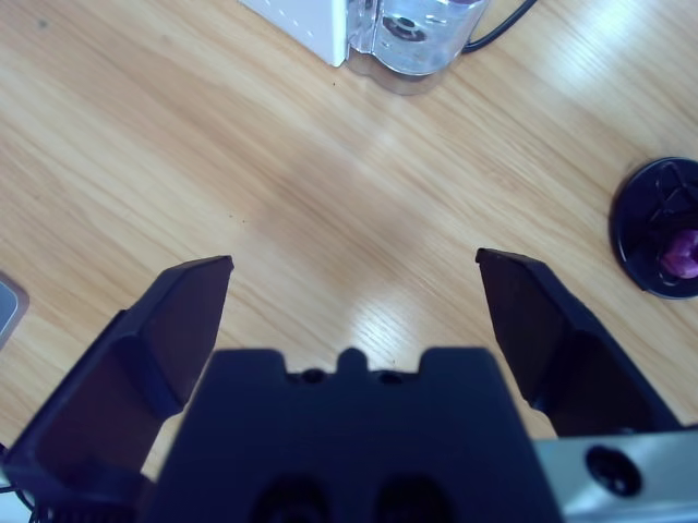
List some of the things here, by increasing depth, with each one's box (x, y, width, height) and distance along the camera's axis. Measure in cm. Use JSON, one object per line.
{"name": "clear plastic container", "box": [348, 0, 142, 76], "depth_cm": 18.8}
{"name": "gray device", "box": [0, 271, 28, 78], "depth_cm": 22.4}
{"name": "black cable", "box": [462, 0, 76, 53], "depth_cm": 24.0}
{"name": "black round lid", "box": [610, 158, 88, 141], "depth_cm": 24.1}

